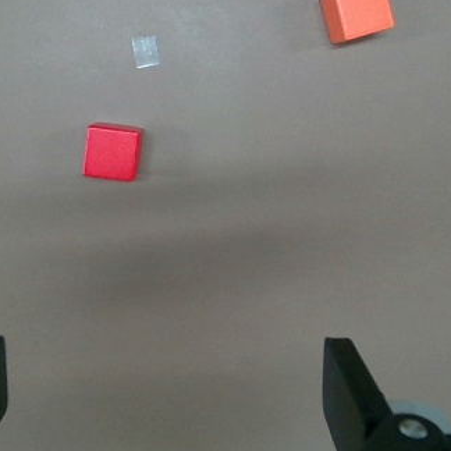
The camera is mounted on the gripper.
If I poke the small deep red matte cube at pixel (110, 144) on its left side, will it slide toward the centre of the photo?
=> yes
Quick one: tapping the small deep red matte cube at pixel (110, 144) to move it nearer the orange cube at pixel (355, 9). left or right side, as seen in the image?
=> left
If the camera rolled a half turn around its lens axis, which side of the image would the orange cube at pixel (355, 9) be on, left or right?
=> left
